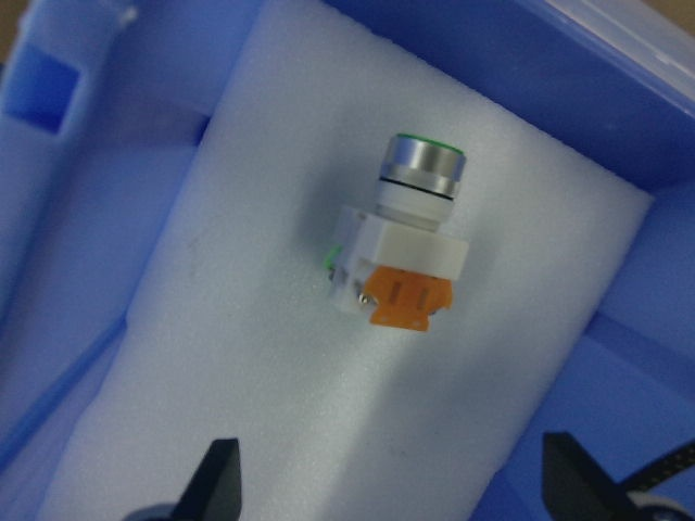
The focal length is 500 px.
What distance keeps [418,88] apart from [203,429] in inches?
7.05

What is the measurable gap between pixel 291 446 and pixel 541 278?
0.467ft

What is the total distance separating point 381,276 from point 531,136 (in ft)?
0.329

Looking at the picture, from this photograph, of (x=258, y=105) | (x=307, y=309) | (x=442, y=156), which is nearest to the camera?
(x=442, y=156)

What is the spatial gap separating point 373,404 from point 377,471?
0.037m

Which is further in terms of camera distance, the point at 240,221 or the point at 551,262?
the point at 551,262

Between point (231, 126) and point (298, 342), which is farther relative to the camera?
point (298, 342)

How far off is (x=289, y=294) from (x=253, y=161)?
0.060 metres

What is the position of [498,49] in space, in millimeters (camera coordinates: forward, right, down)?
(178, 52, -75)

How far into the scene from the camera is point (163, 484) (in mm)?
234

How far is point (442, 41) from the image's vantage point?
0.189 m

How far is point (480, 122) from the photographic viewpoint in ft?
0.705

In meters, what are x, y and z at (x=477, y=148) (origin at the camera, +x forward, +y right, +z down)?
(0.217, 0.054, -0.048)

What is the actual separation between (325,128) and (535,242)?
0.109m

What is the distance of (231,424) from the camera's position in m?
0.232

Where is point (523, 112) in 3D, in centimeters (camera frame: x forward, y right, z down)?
(21.2, 7.3, -6.2)

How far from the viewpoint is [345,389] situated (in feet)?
0.774

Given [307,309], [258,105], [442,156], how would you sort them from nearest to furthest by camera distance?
1. [442,156]
2. [258,105]
3. [307,309]

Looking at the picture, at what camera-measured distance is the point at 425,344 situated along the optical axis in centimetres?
23.6

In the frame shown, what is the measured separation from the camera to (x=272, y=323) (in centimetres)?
22.4

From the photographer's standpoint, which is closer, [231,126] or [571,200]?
[231,126]

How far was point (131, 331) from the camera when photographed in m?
0.216

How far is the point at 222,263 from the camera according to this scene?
0.215 metres
